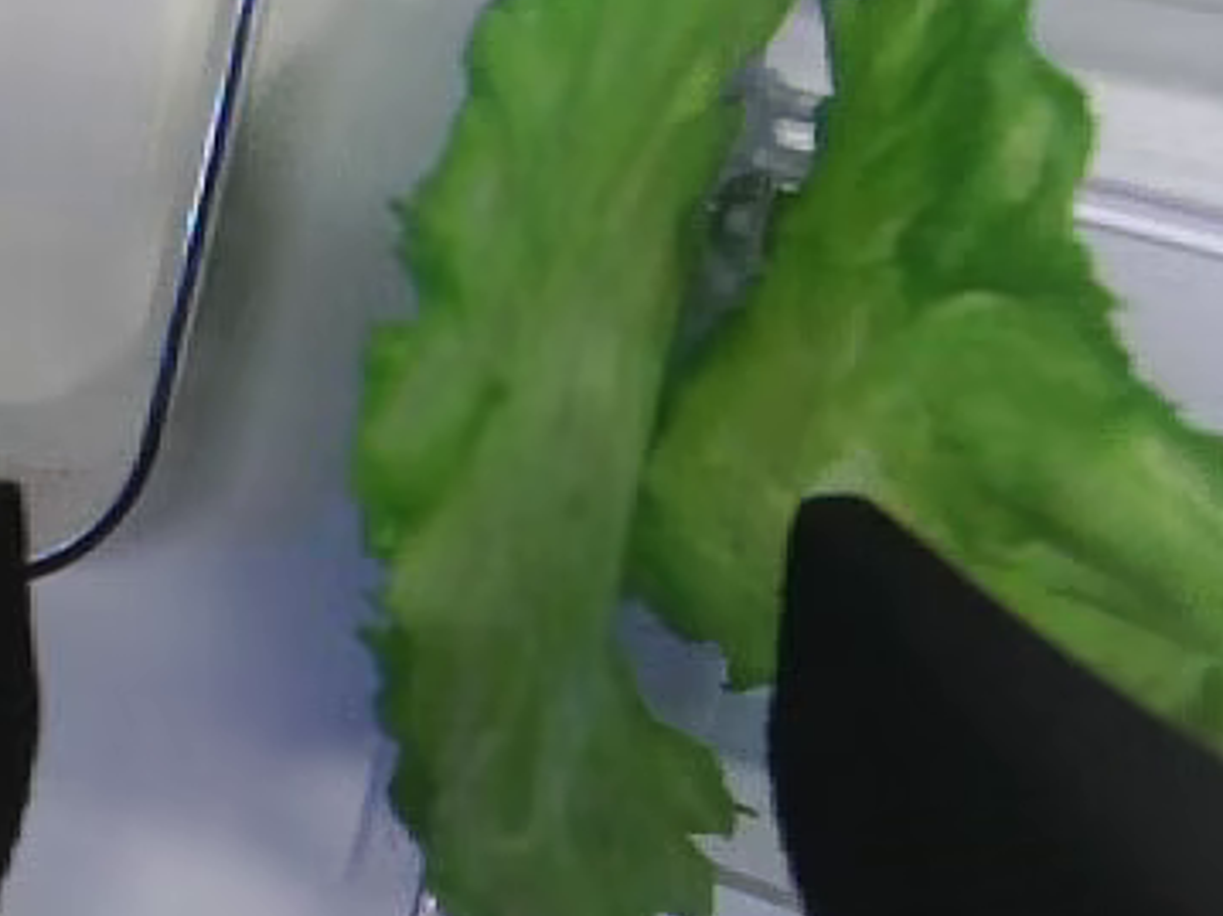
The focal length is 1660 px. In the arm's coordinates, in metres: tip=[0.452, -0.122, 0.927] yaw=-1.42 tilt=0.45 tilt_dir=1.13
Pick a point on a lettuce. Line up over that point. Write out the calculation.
Lettuce: pixel (761, 389)
Going straight down, the gripper lands at: (452, 549)
Error right in the picture ≈ 0.013 m
Error up in the picture ≈ 0.001 m
Picture right, in the arm's axes = (cos(yaw), sin(yaw)) = (cos(-1.42), sin(-1.42)) = (0.150, -0.989)
Picture up, in the arm's axes = (-sin(yaw), cos(yaw)) = (0.989, 0.150)
Move = error right * picture right + error up * picture up = 0.013 * (0.150, -0.989) + 0.001 * (0.989, 0.150) = (0.003, -0.013) m
Target = tip + move = (0.452, -0.122) + (0.003, -0.013) = (0.455, -0.135) m
Length of the move = sqrt(0.003^2 + (-0.013)^2) = 0.013 m
Lined up to begin with (within 0.02 m)? 0.013 < 0.02, so yes
